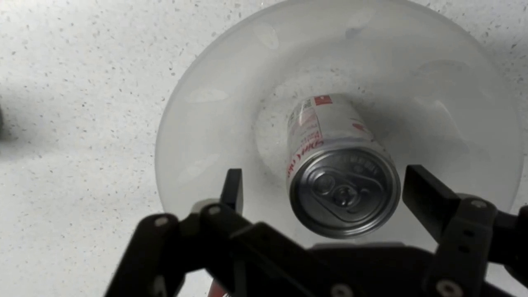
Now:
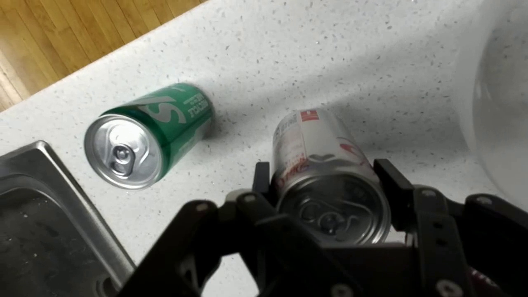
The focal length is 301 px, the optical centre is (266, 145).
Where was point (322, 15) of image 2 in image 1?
[109, 46]
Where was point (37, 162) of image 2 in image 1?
out of view
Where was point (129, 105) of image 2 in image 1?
out of view
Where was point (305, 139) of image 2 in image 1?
moved
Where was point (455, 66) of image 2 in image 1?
[231, 123]
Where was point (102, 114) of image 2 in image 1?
out of view
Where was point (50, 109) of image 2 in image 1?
out of view
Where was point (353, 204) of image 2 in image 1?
moved
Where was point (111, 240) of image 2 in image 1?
out of view
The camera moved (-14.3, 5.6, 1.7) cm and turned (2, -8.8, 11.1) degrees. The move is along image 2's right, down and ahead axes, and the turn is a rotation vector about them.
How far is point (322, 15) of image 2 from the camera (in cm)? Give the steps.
Same point in image 1: (109, 46)
Lens distortion: small
Corrected for the turn = (109, 46) rotated by (-2, 8.8, -11.1) degrees = (151, 89)
Shift in x = 151 - 322 = -171 px
Pixels from centre = 151 - 266 = -115 px
Depth = (focal length * move right - pixels from centre * move ahead) / shift = (301 * (-14.3) - (-115) * 1.7) / (-171) = (-4304.3 - (-195.5)) / (-171) = -4108.8 / (-171) = 24.0 cm
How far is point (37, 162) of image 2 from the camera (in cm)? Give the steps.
Same point in image 1: out of view, so can't triangulate
Estimated depth ≈ 33.9 cm
